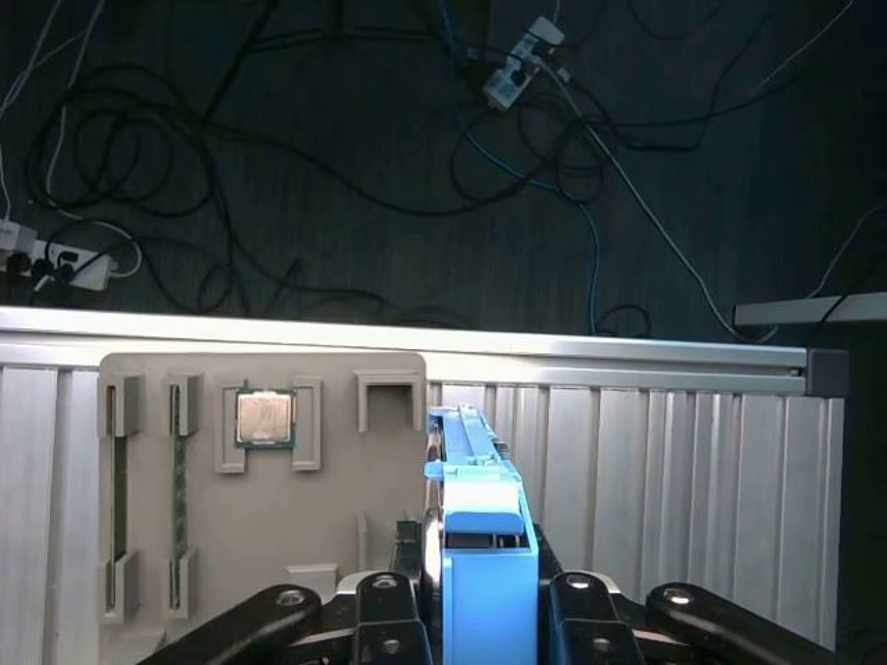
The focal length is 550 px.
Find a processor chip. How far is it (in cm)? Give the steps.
Location: (266, 412)
Endpoints: (265, 389), (265, 446)
Size in pixels = 446 − 389 = 57 px
True size ≈ 3.6 cm
Depth = focal length × true size / size in pixels = 550 × 3.6 / 57 = 34.7 cm
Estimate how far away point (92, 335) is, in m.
0.350
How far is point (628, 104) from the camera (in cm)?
132.2
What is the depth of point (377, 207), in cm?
121.8
